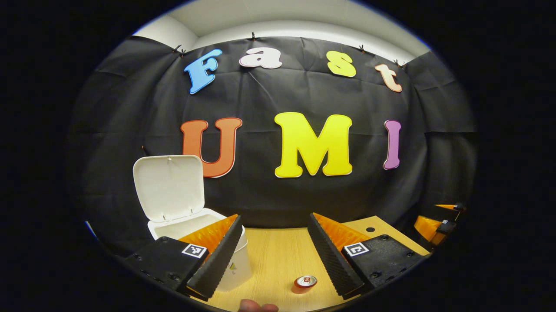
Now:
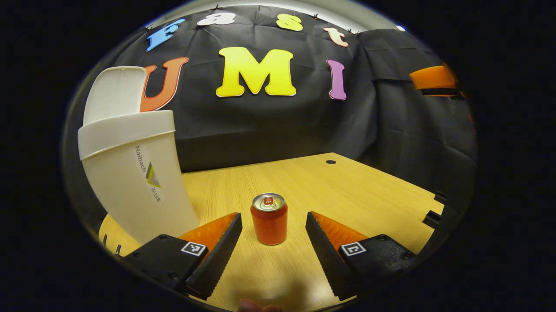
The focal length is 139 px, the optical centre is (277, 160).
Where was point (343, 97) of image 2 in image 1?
[396, 164]
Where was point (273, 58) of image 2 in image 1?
[331, 129]
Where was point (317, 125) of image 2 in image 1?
[367, 196]
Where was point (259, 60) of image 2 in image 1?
[317, 133]
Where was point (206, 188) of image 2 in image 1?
[259, 251]
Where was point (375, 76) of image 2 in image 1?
[428, 128]
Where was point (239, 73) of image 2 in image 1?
[298, 151]
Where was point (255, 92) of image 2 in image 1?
[313, 173]
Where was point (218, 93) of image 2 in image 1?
[277, 174]
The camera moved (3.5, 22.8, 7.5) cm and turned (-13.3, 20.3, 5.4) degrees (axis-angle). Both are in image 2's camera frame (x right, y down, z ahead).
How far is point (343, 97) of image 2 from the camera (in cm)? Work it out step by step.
Match in image 1: (396, 164)
Lens distortion: too large to triangulate
Depth by eye ≈ 64.6 cm
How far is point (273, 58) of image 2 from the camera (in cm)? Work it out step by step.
Match in image 1: (331, 129)
Lens distortion: too large to triangulate
Depth by eye ≈ 47.2 cm
